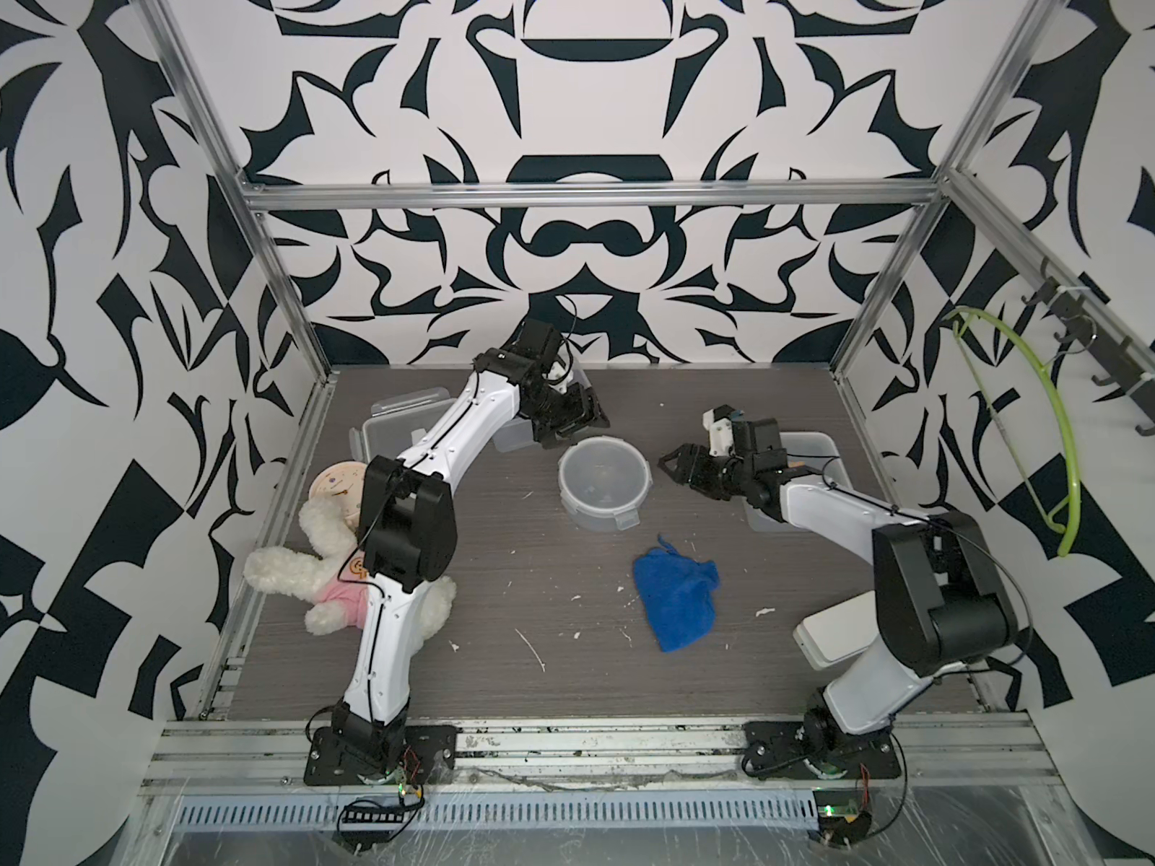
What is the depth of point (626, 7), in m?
0.754
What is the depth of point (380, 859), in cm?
67.8
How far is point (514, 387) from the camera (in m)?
0.677
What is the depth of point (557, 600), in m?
0.897
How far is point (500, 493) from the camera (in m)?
1.026
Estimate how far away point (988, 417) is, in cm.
81.5
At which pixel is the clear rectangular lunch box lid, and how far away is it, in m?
(388, 418), 1.130 m
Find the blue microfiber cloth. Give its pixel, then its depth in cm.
(678, 589), 85.9 cm
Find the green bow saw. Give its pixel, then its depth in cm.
(1070, 538), 68.0 cm
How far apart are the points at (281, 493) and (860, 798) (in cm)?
107.1
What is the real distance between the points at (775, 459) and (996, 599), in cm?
30.6
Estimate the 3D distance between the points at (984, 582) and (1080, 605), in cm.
39.2
